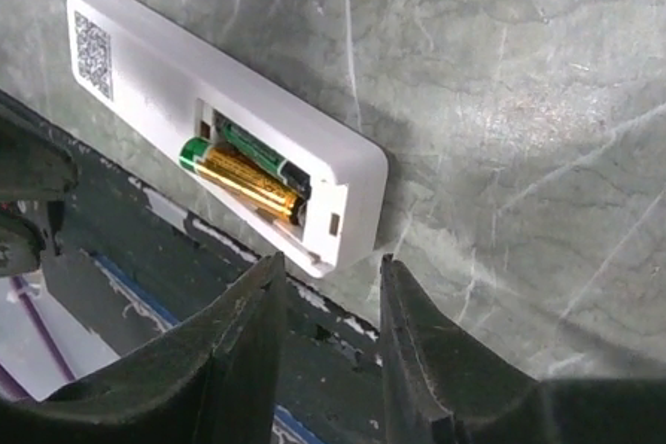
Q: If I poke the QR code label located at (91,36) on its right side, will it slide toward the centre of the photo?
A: no
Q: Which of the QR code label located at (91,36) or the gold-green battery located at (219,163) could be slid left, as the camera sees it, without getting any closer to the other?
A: the QR code label
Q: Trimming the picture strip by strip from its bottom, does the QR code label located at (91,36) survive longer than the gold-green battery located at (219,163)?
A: yes
